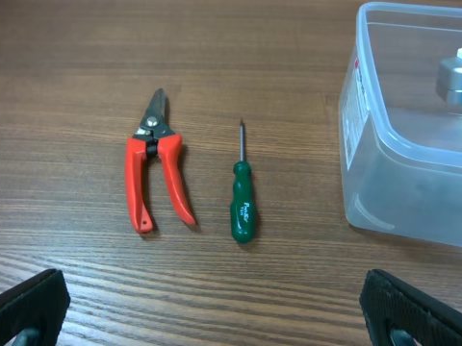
Input: teleop check: sideways distance from claw to the screwdriver?
Output: right 20 millimeters
Input: I'm aiming for the pliers: left or right from here?
Output: left
Input: Does the container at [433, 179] lie left or right of the jaws?
Output: right
Input: What is the depth gap between the gripper fingertips and the container, along the approach direction only?
Output: around 80 millimeters
